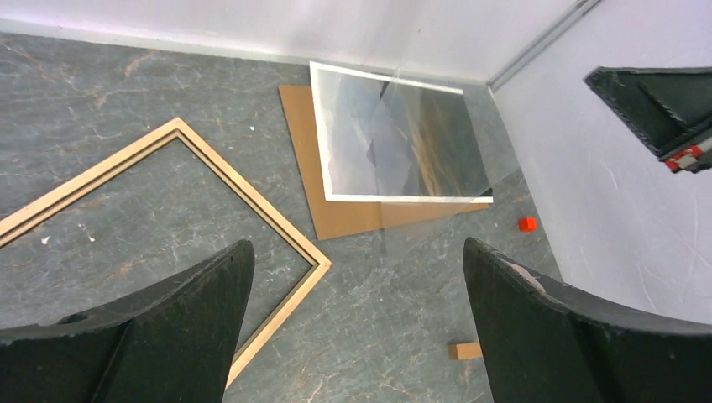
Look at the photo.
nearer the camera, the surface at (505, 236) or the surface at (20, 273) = surface at (20, 273)
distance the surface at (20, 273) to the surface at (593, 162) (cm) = 98.8
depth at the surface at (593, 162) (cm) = 77.9
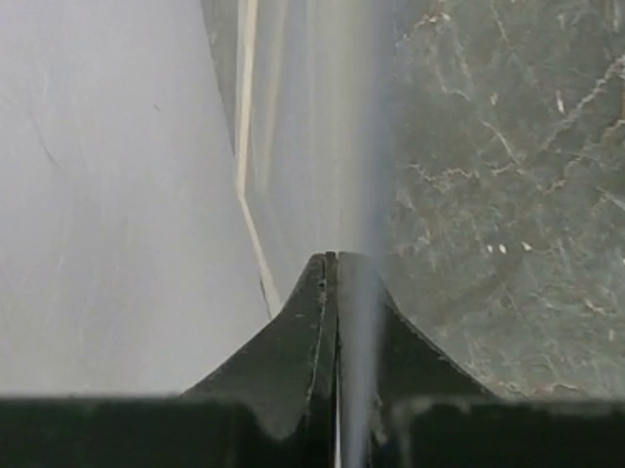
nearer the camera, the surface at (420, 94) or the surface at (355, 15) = surface at (420, 94)
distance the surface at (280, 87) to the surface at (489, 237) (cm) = 21.4
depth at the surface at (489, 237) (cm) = 22.0
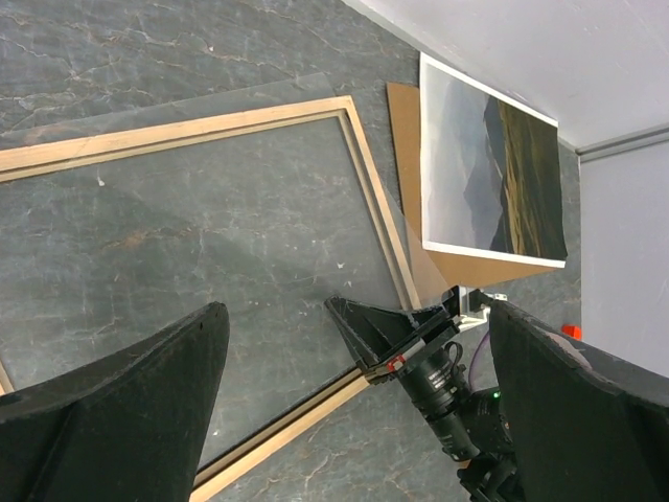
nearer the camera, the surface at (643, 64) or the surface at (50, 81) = surface at (50, 81)
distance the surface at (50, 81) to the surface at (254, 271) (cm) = 24.5
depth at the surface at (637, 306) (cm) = 83.4
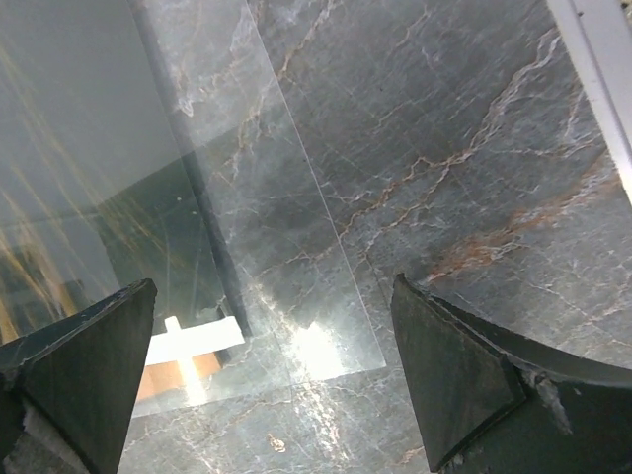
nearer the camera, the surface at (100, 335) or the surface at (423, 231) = surface at (100, 335)
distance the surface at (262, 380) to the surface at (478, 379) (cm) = 11.5
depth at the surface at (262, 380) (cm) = 18.3
